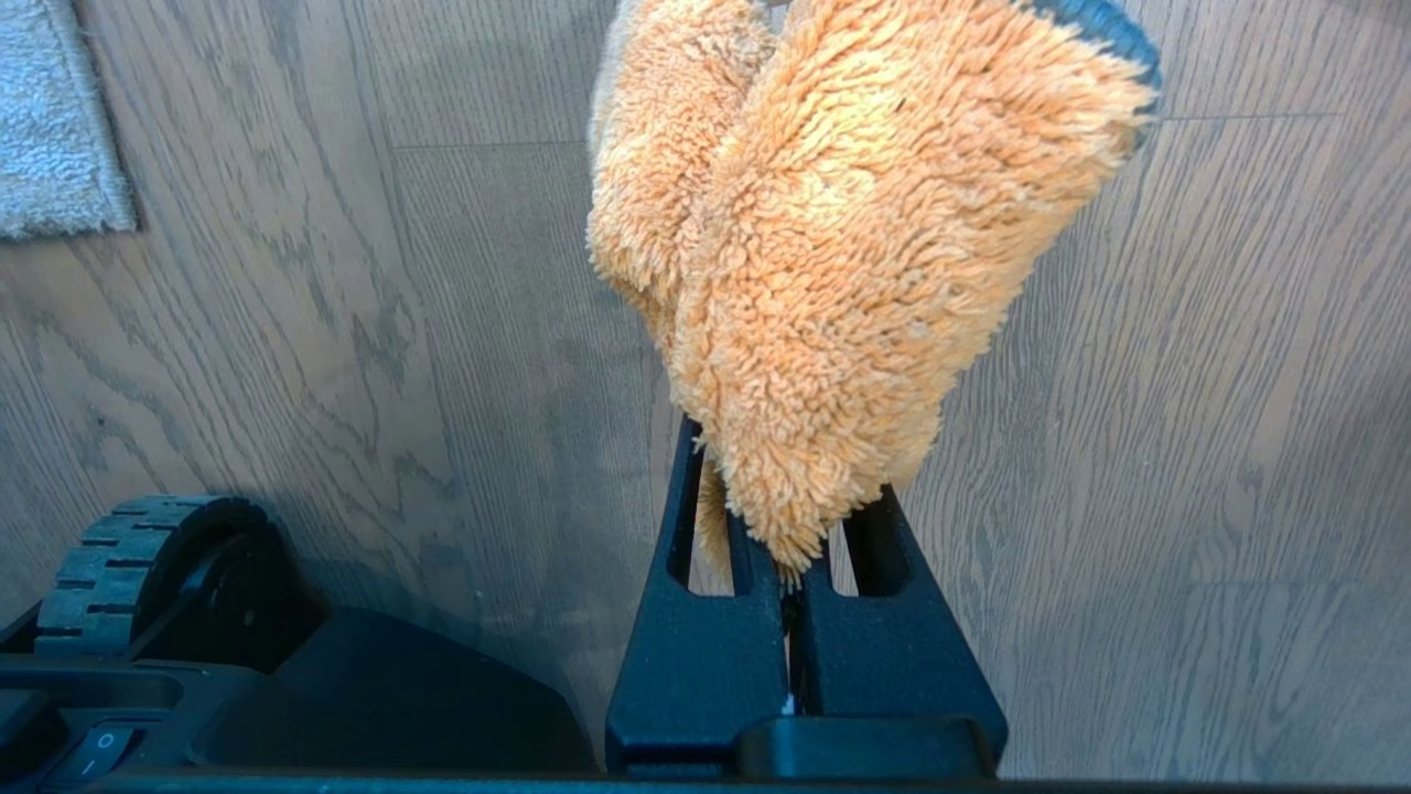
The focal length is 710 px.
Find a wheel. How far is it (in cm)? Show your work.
Location: (135, 558)
Opposite edges: (99, 520), (169, 605)
Size in pixels = sqrt((169 - 99)**2 + (605 - 520)**2) = 110 px
Physical size ~ 6.3 cm
Distance from the camera = focal length * physical size / size in pixels = 710 * 6.3 / 110 = 40.7 cm
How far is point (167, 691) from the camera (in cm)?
33.9
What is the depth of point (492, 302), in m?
0.423
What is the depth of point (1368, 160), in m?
0.385
